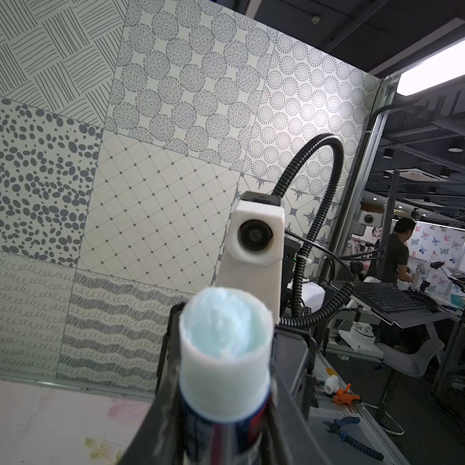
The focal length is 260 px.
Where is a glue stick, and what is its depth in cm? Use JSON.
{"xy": [226, 326], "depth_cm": 6.6}
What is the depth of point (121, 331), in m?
0.721
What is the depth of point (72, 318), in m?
0.697
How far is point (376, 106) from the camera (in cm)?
72.7
